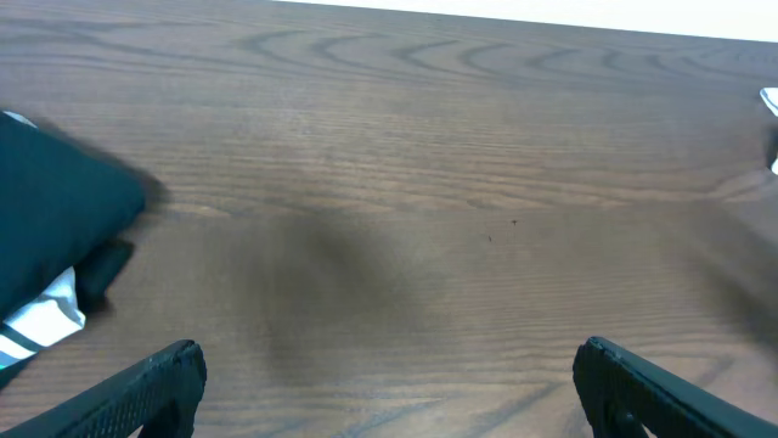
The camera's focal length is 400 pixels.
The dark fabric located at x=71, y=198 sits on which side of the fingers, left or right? left
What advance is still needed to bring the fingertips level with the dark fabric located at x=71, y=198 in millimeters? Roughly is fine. 182
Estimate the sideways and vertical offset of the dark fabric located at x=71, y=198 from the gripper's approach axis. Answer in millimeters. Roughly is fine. left 226; down 35
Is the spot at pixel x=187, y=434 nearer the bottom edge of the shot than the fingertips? yes
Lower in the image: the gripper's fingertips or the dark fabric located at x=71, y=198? the gripper's fingertips
